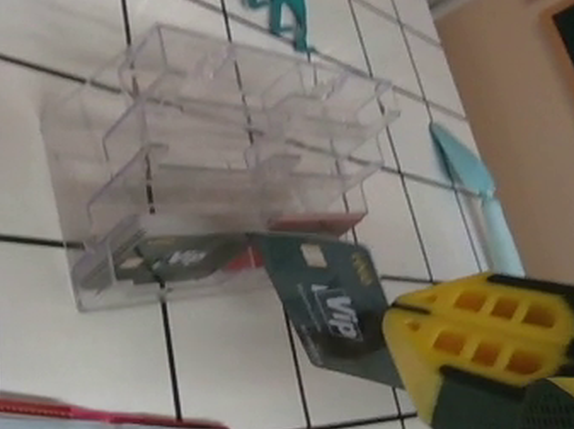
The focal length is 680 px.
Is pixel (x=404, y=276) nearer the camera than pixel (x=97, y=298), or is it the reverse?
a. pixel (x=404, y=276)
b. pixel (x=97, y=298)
b
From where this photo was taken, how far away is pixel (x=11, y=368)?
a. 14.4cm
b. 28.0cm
b
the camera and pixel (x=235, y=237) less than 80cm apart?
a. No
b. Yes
b
